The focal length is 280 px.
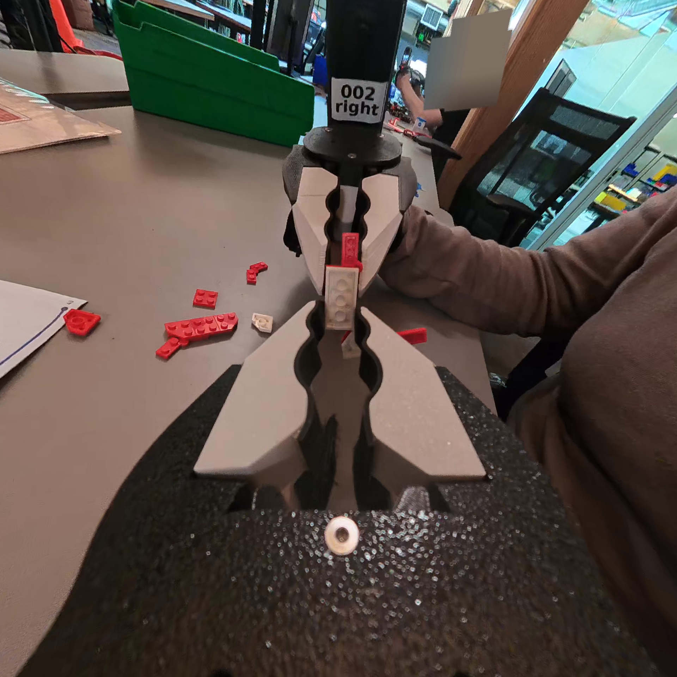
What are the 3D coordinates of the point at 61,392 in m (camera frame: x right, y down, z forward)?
(-0.147, 0.029, 0.151)

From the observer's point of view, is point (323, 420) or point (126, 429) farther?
point (323, 420)

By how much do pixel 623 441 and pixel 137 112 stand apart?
2.283 feet

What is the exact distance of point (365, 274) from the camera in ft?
0.501

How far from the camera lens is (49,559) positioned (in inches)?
4.39

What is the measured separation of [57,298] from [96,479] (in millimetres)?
127

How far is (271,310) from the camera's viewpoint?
0.244m

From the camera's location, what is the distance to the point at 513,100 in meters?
1.306

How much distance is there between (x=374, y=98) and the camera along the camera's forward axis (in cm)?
20.2

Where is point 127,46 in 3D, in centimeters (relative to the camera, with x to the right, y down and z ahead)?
(-27.7, -38.3, 37.3)

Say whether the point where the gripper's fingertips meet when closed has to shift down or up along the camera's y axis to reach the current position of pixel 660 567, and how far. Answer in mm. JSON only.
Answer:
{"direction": "down", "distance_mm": 166}

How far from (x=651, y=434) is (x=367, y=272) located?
9.00 inches

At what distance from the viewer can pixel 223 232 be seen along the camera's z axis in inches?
11.66

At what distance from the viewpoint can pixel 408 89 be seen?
1557 mm

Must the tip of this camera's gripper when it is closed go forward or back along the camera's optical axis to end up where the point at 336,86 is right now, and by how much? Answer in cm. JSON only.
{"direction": "forward", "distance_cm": 4.5}

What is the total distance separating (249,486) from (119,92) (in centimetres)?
66.6

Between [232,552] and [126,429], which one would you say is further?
[126,429]

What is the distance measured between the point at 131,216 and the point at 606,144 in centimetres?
141.3

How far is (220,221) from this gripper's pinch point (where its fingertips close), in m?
0.230

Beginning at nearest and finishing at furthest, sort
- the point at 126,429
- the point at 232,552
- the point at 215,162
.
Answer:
the point at 232,552
the point at 126,429
the point at 215,162

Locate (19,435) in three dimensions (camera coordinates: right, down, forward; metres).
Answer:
(-0.150, 0.046, 0.133)

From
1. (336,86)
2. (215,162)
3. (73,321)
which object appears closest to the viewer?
(73,321)

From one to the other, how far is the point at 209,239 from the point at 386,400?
0.890 feet

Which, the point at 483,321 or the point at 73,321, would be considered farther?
the point at 483,321

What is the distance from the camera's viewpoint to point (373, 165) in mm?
200

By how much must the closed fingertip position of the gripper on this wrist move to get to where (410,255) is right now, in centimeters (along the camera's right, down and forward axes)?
(7.4, -7.0, 13.9)

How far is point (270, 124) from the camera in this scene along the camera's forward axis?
0.507m
